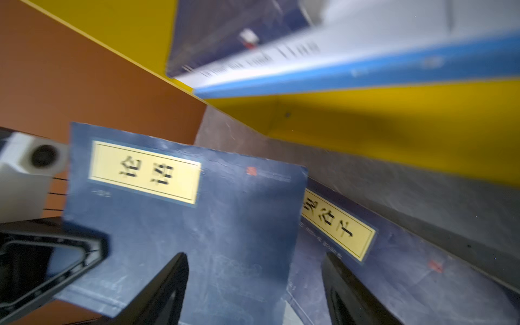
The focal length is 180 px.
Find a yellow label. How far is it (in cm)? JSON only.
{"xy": [152, 173], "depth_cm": 14.3}
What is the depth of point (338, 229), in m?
0.18
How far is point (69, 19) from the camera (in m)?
0.15
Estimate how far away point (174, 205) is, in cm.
14.1
